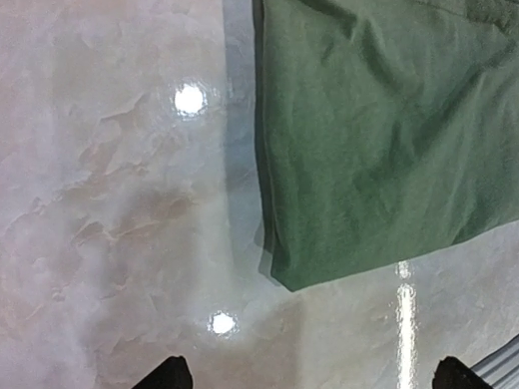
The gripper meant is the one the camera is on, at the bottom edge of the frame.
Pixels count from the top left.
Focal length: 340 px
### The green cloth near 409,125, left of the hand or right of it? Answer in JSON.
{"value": "right"}

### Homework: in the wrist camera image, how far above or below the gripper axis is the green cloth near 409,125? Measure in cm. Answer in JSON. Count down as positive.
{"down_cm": -4.8}

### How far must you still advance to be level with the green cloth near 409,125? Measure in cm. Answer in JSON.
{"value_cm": 13.7}

